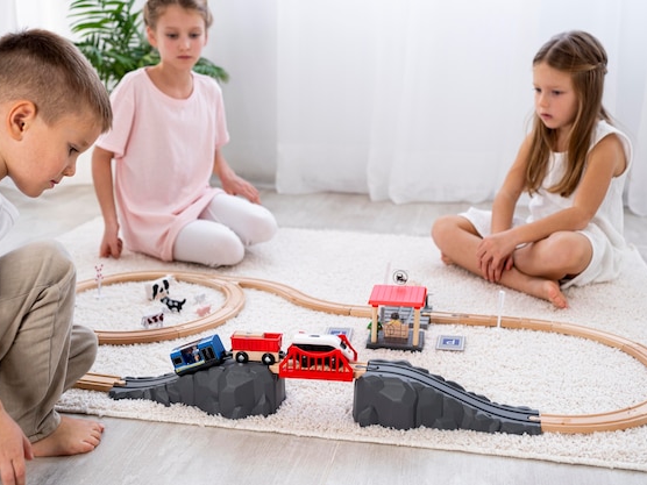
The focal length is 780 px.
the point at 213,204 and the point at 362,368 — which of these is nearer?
the point at 362,368

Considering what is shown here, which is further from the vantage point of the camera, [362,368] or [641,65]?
[641,65]

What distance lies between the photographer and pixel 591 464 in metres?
1.09

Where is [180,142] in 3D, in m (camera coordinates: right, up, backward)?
(-0.38, 0.27, -2.07)

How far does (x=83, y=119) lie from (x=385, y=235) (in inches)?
52.3

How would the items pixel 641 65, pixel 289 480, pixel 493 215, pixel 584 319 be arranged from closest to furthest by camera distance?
pixel 289 480, pixel 584 319, pixel 493 215, pixel 641 65

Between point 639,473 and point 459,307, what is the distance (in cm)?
64

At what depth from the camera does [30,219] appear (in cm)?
238

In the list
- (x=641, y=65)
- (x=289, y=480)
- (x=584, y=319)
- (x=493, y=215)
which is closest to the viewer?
(x=289, y=480)

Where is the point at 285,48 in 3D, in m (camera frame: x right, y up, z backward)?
(-0.13, 0.69, -2.75)

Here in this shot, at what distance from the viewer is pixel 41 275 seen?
101 cm

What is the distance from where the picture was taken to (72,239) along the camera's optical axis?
2158 mm

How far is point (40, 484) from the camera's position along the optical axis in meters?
1.03

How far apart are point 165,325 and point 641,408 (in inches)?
35.1

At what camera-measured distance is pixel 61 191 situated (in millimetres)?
2743

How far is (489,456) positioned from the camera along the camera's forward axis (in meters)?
1.11

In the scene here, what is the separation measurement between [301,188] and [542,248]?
3.96 feet

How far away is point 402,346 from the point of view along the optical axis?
1.44m

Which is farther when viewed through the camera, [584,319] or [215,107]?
[215,107]

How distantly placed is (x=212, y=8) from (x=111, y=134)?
3.47ft

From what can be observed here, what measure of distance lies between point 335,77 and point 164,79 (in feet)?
2.90

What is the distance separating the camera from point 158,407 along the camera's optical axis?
1229 millimetres

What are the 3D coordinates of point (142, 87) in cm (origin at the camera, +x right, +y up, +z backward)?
(-47, 40, -200)
